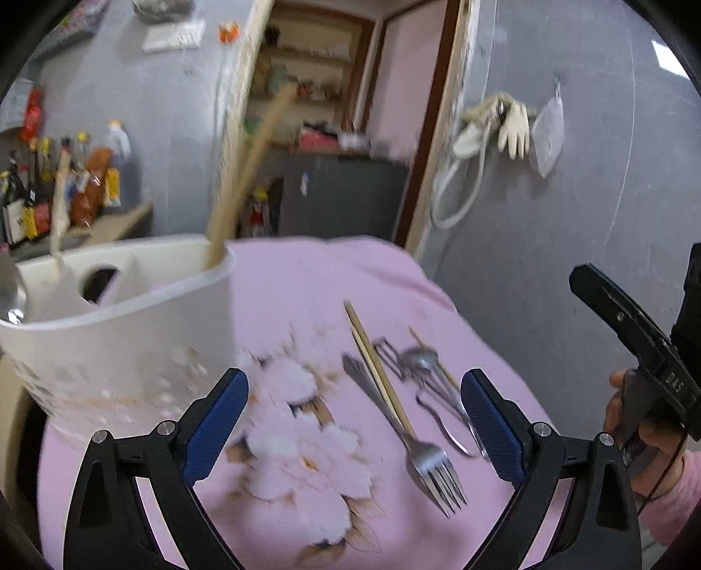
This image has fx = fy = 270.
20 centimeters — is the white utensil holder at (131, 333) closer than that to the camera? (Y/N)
Y
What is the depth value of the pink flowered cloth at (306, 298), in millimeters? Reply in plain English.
Looking through the camera, the pink flowered cloth at (306, 298) is about 320 millimeters away.
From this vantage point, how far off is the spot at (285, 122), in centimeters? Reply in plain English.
The camera is separated from the spot at (285, 122) by 163.5 centimeters.
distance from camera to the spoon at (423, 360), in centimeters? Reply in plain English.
The camera sees the spoon at (423, 360) at a depth of 26.0 centimeters.
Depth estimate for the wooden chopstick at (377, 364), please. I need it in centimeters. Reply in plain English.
Looking through the camera, the wooden chopstick at (377, 364) is about 25.0 centimeters away.
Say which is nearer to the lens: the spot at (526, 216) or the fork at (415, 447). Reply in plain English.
In this photo, of the spot at (526, 216) and the fork at (415, 447), the one closer to the camera is the fork at (415, 447).
